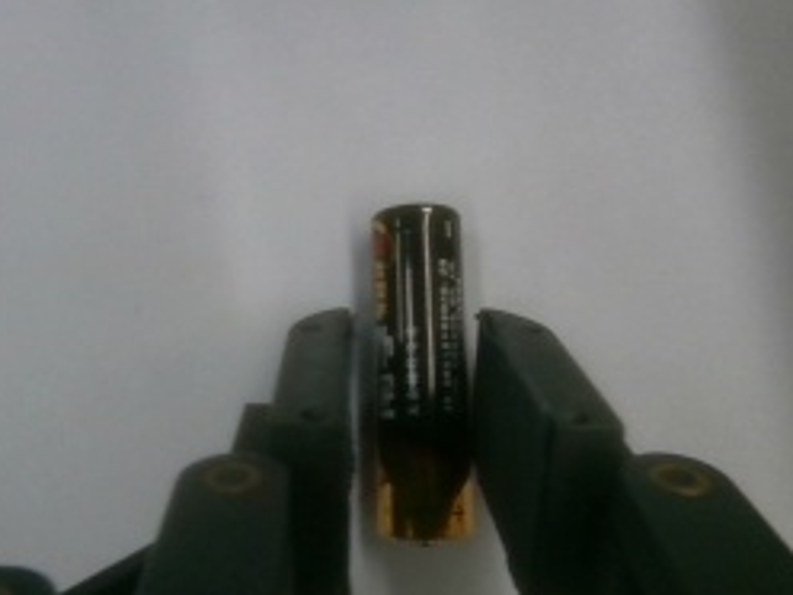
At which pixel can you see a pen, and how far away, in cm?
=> This photo doesn't show any pen.
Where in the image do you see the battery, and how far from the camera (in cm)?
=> <417, 372>, 9.6 cm
